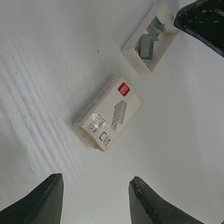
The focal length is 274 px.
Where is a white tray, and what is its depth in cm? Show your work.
Pixel: (164, 17)
Opposite edges: (136, 27), (166, 49)
Span in the image = √((166 - 136)² + (49 - 27)²) = 37 px
True span ≈ 3.2 cm
Distance from the camera = focal length × true span / span in the image = 274 × 3.2 / 37 = 23.7 cm
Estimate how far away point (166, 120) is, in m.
0.266
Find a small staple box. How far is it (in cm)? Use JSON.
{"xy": [108, 112], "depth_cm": 20.6}
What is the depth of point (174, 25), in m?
0.235
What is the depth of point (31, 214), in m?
0.091
